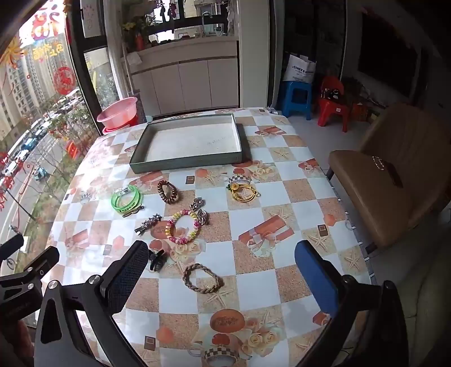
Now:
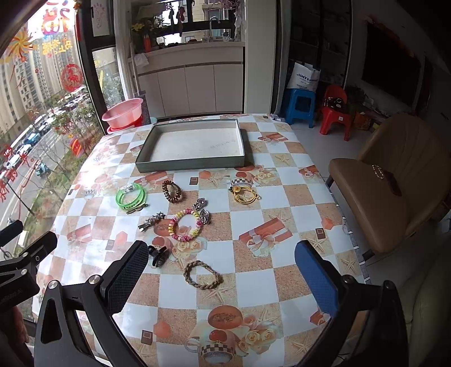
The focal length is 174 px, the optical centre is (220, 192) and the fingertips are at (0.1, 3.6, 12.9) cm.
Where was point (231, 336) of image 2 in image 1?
[234, 340]
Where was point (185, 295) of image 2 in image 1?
[186, 299]
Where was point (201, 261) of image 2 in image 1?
[200, 264]
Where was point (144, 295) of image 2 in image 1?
[144, 300]
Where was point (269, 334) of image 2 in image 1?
[272, 337]
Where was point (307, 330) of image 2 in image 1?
[311, 331]
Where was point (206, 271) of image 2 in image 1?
[206, 274]
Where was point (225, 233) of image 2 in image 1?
[224, 234]
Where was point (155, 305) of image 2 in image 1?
[156, 310]
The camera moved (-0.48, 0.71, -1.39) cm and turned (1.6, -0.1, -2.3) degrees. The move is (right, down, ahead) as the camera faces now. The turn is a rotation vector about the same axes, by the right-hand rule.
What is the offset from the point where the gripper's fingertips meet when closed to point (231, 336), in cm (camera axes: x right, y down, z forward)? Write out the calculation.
In image 1: (234, 340)
Lens distortion: too large to triangulate
Depth ~ 19.5 cm
Right of the camera ~ 1.7 cm
Down from the camera ~ 21.7 cm
Offset = (right, down, depth) - fingertips = (1.7, 21.7, 19.5) - (0.1, 3.6, 12.9) = (1.6, 18.1, 6.6) cm
Between the fingers? no
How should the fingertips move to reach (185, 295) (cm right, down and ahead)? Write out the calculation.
In image 1: (186, 299)
Lens distortion: too large to triangulate
Depth ~ 24.7 cm
Right of the camera ~ -5.8 cm
Down from the camera ~ 16.9 cm
Offset = (right, down, depth) - fingertips = (-5.8, 16.9, 24.7) - (0.1, 3.6, 12.9) = (-5.9, 13.3, 11.8) cm
Between the fingers? no
